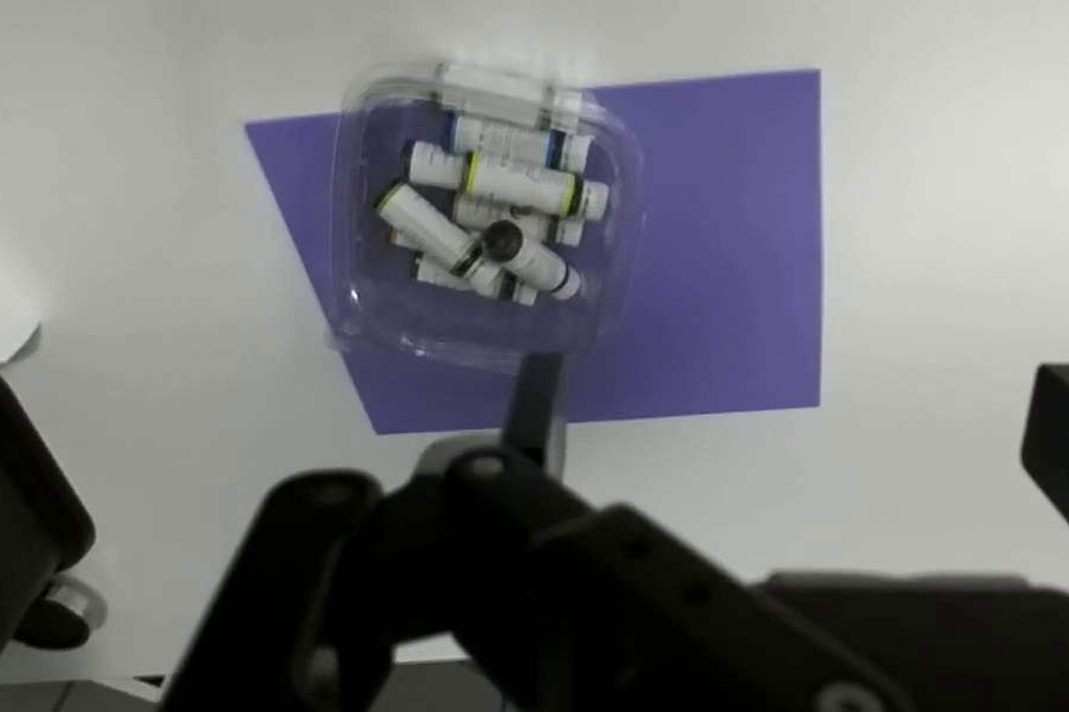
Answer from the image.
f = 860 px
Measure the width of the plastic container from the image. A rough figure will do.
approximately 18cm

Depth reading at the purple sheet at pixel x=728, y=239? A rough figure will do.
approximately 54cm

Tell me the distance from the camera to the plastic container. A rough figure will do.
approximately 58cm

